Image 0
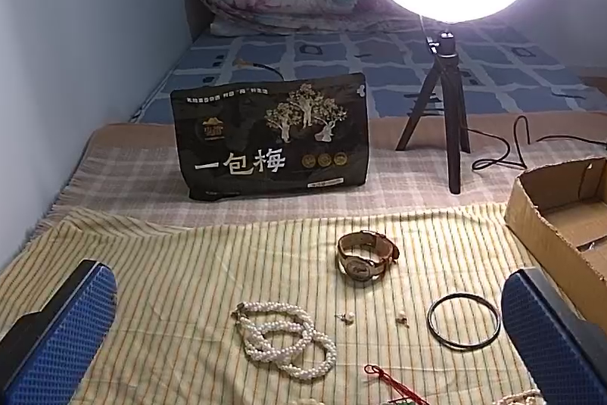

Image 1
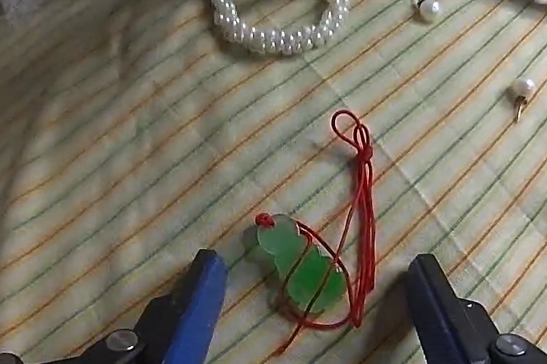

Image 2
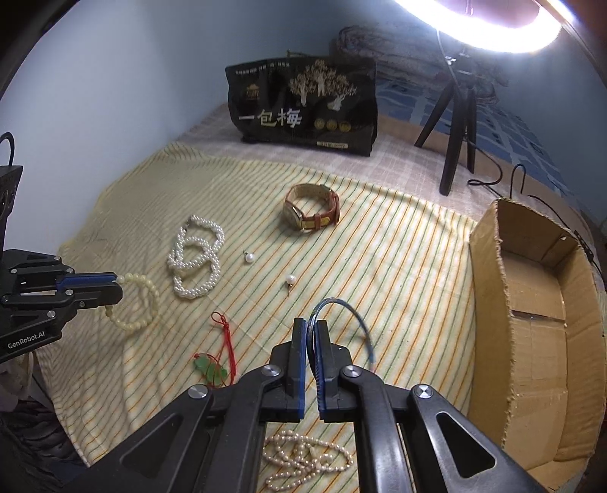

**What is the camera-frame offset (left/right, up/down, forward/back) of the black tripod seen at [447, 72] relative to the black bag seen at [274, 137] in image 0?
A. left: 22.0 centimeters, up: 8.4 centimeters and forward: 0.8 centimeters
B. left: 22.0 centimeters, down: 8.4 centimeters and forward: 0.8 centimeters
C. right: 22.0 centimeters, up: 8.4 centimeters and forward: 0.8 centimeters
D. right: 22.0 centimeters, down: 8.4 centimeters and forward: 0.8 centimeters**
C. right: 22.0 centimeters, up: 8.4 centimeters and forward: 0.8 centimeters

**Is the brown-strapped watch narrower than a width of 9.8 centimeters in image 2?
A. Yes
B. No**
A. Yes

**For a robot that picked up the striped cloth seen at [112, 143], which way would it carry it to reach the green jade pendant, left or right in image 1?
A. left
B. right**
B. right

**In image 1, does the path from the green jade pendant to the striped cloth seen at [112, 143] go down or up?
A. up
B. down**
A. up

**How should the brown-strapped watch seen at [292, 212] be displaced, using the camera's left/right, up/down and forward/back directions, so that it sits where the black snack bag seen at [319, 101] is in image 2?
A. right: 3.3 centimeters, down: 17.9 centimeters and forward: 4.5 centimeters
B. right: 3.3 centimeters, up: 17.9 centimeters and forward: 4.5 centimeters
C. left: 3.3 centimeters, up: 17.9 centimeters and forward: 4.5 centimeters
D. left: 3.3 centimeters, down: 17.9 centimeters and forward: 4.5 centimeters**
B. right: 3.3 centimeters, up: 17.9 centimeters and forward: 4.5 centimeters

